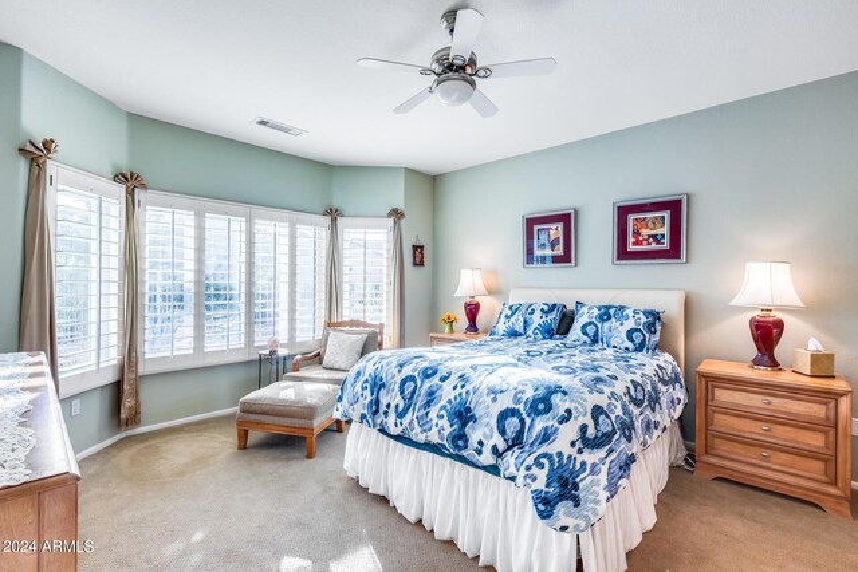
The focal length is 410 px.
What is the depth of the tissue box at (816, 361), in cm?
269.5
